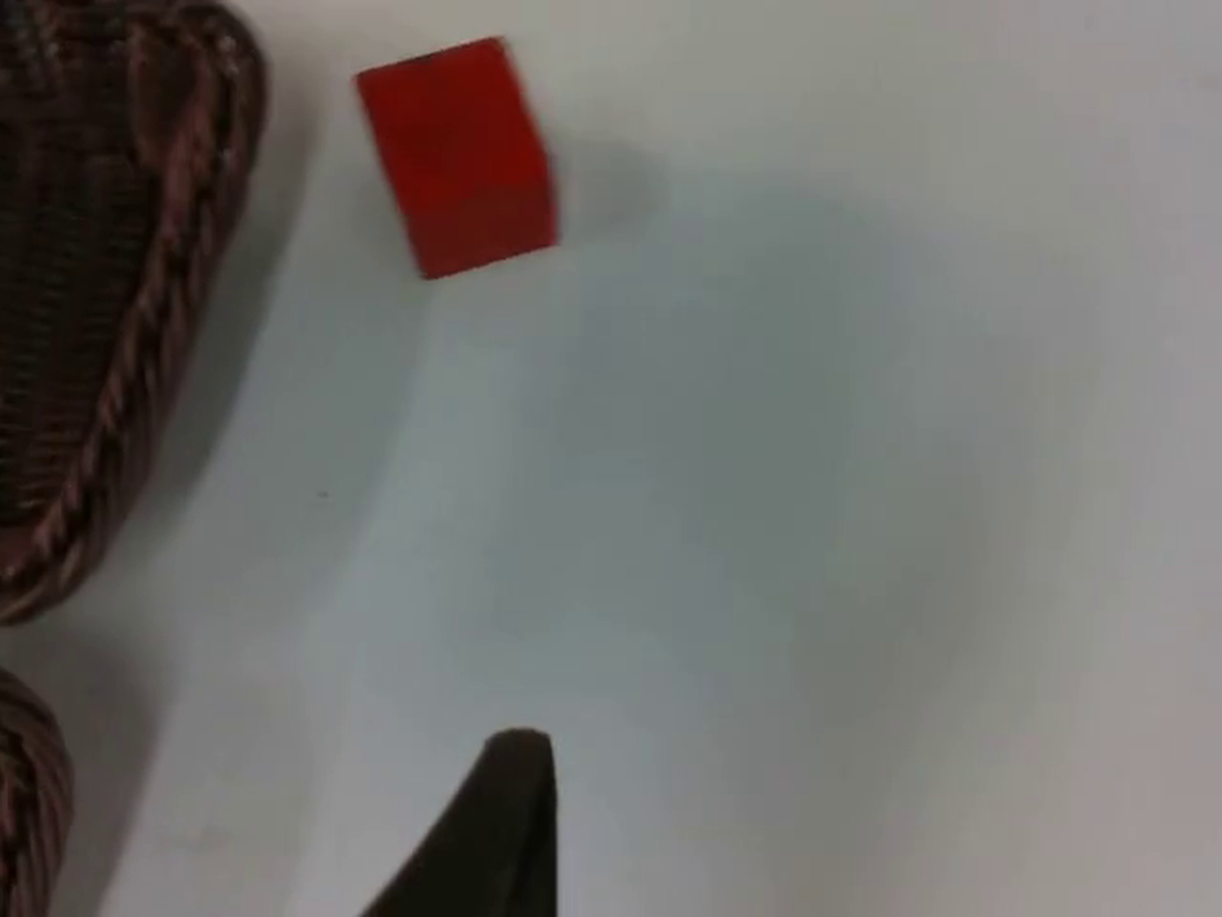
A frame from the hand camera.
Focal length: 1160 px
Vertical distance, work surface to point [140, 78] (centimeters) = 4.6
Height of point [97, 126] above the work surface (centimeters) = 2.3
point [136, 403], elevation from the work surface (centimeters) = 6.7
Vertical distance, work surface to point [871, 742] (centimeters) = 0.0
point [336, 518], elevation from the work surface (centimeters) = 0.0
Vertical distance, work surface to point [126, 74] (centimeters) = 4.6
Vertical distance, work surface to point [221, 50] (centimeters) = 6.8
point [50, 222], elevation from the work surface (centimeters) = 1.6
